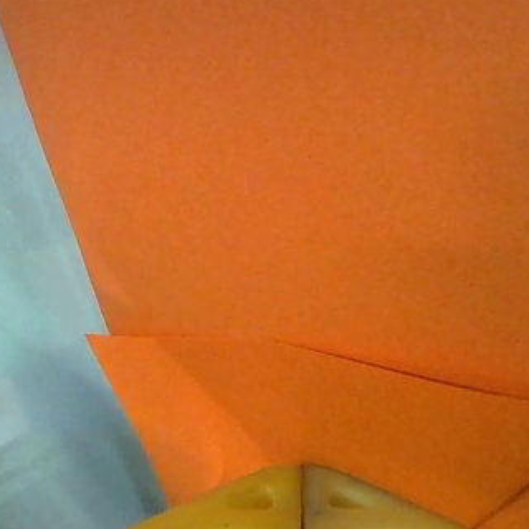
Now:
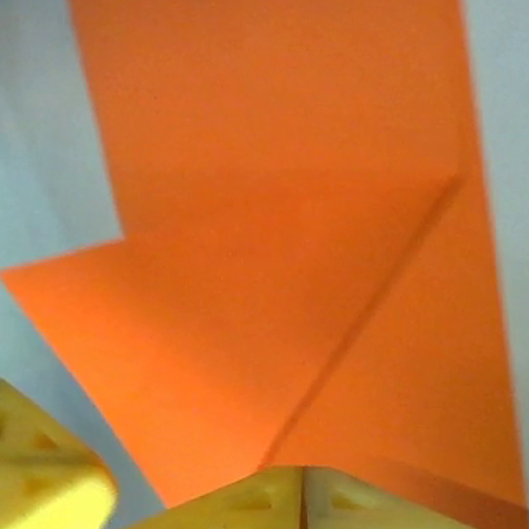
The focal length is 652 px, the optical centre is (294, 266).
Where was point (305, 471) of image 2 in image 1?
on the gripper
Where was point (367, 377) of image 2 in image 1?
out of view
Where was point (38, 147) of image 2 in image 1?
out of view
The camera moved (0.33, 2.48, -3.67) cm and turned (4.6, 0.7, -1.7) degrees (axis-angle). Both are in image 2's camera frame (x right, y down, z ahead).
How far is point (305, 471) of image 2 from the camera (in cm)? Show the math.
Same point in image 1: it moves with the camera, so can't triangulate
Estimated depth: about 8.8 cm
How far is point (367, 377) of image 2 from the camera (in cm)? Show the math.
Same point in image 1: out of view, so can't triangulate
Estimated depth: about 11.4 cm
